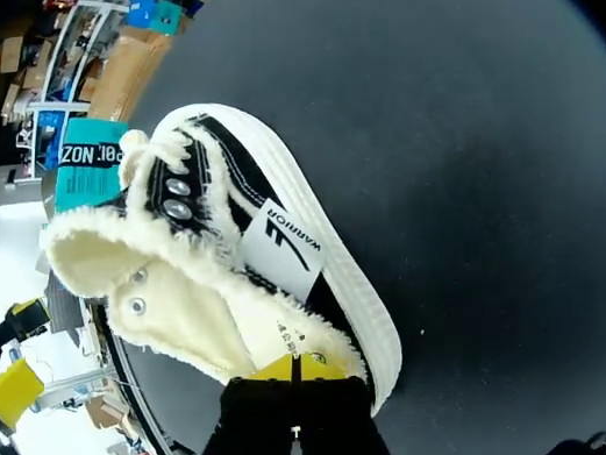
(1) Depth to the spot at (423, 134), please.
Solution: 111 millimetres
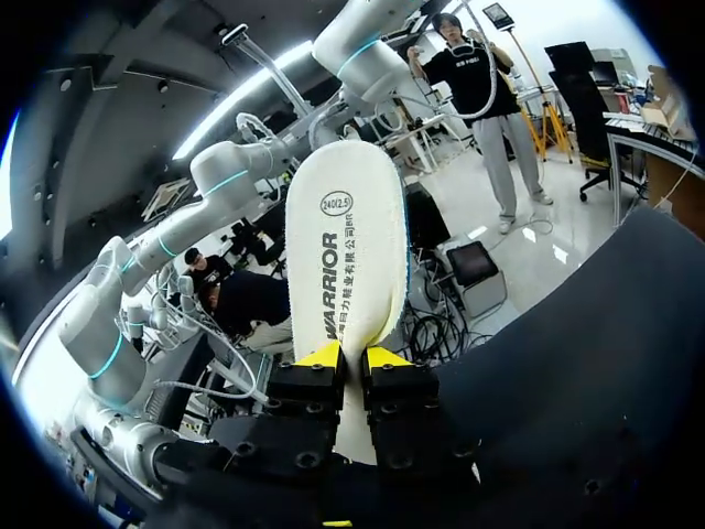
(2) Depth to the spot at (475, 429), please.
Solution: 192 millimetres
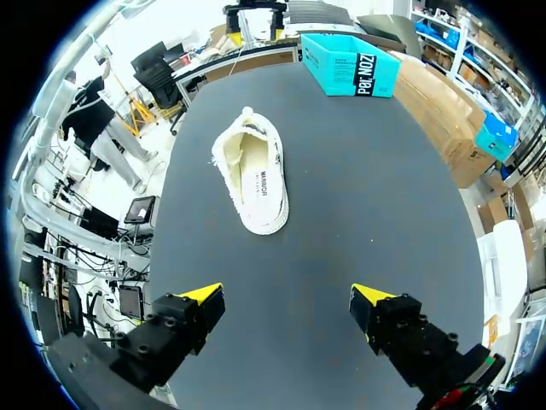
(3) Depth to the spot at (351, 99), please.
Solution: 403 millimetres
